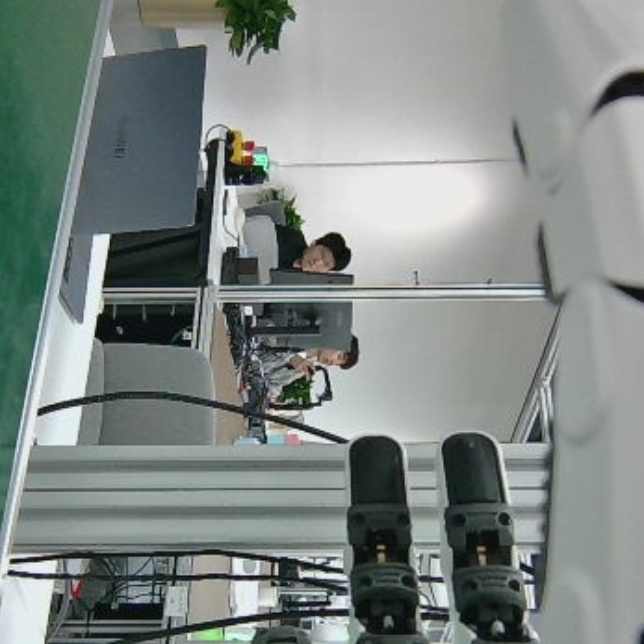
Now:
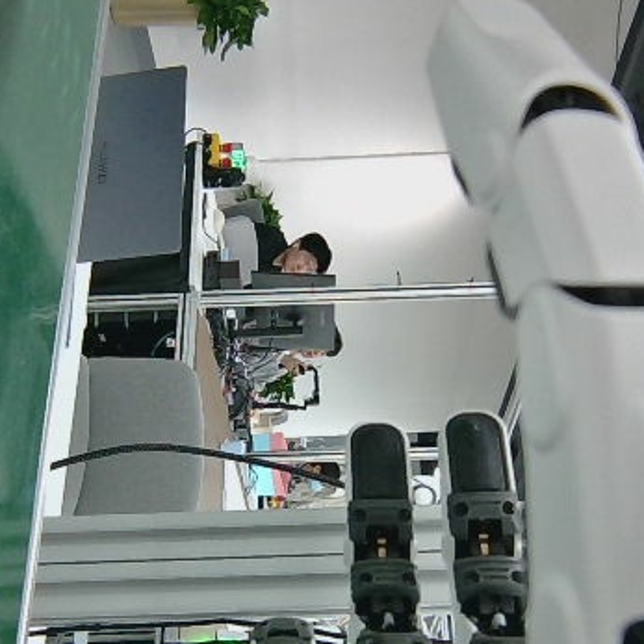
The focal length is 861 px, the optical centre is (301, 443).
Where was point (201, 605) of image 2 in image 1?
[199, 534]
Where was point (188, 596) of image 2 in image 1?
[185, 526]
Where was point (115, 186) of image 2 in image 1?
[134, 160]
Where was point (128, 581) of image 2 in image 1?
[127, 510]
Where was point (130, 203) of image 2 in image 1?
[148, 176]
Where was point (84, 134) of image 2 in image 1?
[97, 63]
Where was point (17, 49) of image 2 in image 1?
out of view
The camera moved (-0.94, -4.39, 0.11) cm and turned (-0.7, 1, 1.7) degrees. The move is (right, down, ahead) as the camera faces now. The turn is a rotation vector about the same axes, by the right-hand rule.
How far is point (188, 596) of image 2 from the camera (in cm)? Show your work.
Same point in image 1: (185, 526)
Lens distortion: small
Corrected for the turn = (185, 526) rotated by (0.7, -1, -1.7) degrees = (172, 519)
Disparity in y = 519 − 596 = -77 px
Pixels from centre = 519 − 443 = 76 px
Depth = (focal length × move down − pixels from centre × move ahead) ÷ disparity = (861 × (-4.39) − 76 × 0.11) ÷ (-77) = (-3779.79 − 8.36) ÷ (-77) = -3788.15 ÷ (-77) = 49.2 cm
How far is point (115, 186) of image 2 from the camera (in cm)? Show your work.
Same point in image 1: (134, 160)
Lens distortion: small
Corrected for the turn = (134, 160) rotated by (0.7, -1, -1.7) degrees = (109, 153)
Disparity in y = 153 − 186 = -33 px
Pixels from centre = 153 − 443 = -290 px
Depth = (focal length × move down − pixels from centre × move ahead) ÷ disparity = (861 × (-4.39) − (-290) × 0.11) ÷ (-33) = (-3779.79 − (-31.9)) ÷ (-33) = -3747.89 ÷ (-33) = 113.6 cm
